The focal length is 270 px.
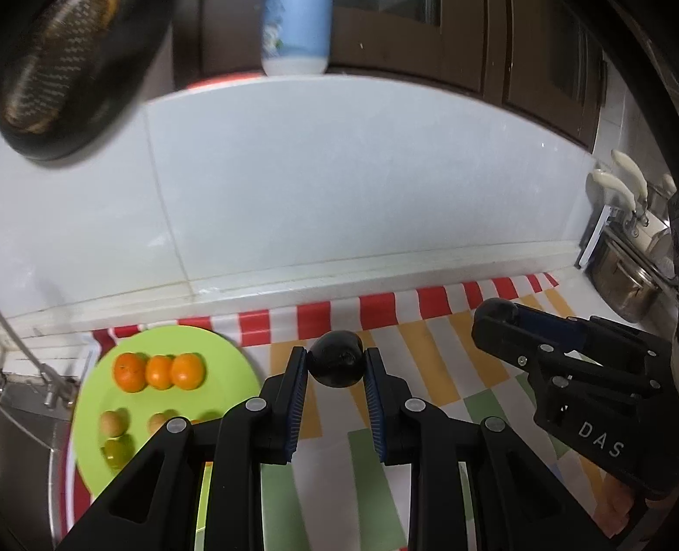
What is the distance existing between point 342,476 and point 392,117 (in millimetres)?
302

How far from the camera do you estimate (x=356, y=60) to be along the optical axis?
21.3 cm

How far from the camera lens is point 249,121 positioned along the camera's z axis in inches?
6.97

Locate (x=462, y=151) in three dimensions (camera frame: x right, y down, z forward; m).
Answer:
(0.128, -0.131, 0.237)

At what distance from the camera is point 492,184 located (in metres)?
0.27

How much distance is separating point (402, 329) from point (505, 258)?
203 millimetres

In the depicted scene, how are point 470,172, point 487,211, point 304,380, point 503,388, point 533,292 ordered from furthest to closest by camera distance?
point 533,292 → point 487,211 → point 470,172 → point 503,388 → point 304,380

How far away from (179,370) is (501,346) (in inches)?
9.66

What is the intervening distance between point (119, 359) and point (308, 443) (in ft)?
0.66

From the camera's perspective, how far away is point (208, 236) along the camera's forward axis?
8.98 inches

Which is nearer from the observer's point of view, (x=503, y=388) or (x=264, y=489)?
(x=264, y=489)

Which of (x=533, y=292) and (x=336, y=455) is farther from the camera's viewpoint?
(x=533, y=292)

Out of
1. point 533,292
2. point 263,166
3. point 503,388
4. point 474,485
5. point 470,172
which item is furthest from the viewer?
point 533,292

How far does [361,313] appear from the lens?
0.30m

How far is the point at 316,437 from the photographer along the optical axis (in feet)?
0.63

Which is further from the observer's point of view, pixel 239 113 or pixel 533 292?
pixel 533 292

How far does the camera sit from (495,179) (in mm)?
268

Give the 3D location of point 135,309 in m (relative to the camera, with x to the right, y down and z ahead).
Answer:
(-0.231, 0.036, 0.236)

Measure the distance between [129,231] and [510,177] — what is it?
16.93 inches

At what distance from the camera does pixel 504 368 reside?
24.6 cm

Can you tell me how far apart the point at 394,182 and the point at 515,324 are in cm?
17.1

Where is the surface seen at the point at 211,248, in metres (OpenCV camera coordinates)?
(-0.123, -0.027, 0.237)

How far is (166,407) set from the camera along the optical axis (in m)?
0.19
